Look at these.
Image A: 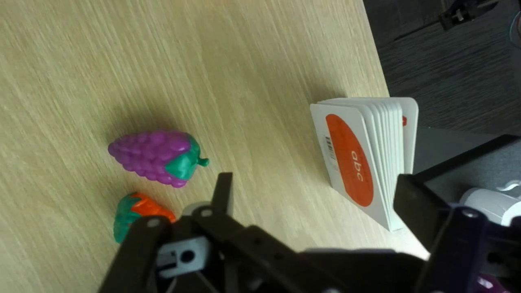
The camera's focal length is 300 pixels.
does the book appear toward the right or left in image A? Right
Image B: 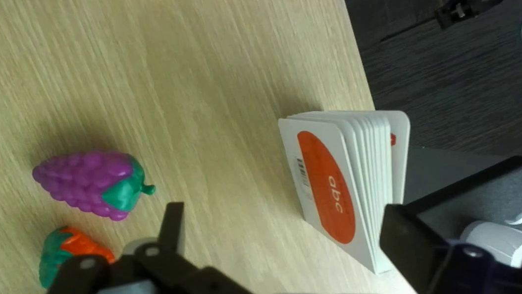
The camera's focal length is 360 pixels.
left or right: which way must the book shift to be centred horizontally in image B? Left
